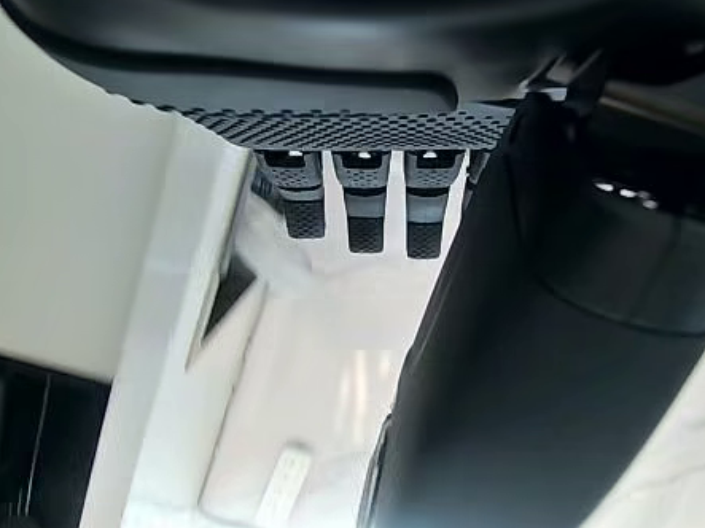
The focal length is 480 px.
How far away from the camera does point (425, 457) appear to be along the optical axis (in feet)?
0.27

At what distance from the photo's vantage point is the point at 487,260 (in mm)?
66

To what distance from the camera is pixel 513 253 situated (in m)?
0.06

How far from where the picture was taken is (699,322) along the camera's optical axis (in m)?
0.06

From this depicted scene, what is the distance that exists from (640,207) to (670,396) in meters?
0.03

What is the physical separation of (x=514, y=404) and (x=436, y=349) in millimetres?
14

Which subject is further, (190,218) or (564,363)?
(190,218)

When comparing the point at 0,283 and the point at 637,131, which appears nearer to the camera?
the point at 637,131

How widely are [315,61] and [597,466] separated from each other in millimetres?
72

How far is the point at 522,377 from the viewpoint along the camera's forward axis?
0.07 m

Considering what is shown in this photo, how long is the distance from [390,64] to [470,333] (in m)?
0.04

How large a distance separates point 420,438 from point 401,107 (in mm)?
54

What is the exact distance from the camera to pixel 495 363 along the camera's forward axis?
6.8cm

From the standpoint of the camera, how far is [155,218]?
18.71 inches

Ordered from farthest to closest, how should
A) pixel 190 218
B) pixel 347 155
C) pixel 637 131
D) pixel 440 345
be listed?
1. pixel 190 218
2. pixel 347 155
3. pixel 440 345
4. pixel 637 131

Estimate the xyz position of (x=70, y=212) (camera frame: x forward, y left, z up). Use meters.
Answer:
(0.481, 0.261, 0.049)

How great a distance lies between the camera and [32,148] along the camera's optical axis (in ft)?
1.52

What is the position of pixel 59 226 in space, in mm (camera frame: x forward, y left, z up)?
(486, 274, 36)

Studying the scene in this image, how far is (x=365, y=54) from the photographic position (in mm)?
59

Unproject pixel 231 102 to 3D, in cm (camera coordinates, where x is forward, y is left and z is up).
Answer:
(7.3, 1.8, 2.4)

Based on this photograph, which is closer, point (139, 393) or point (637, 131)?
point (637, 131)

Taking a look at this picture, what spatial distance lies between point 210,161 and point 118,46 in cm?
38.2

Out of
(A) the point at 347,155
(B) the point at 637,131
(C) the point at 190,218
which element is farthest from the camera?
(C) the point at 190,218
